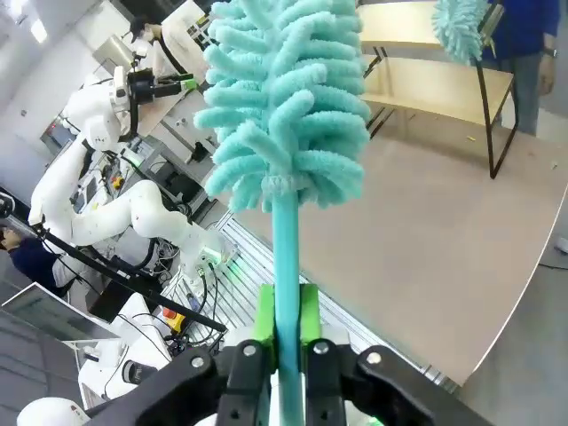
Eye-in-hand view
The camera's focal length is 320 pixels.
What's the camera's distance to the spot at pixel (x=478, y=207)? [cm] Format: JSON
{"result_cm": 58.8}
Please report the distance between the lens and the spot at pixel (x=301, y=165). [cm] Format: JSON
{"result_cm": 11.7}
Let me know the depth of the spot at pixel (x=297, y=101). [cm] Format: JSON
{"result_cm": 10.6}
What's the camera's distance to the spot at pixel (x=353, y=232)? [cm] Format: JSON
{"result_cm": 72.4}
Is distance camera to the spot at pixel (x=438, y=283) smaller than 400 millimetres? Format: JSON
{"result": false}
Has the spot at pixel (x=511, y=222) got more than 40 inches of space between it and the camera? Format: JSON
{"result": false}
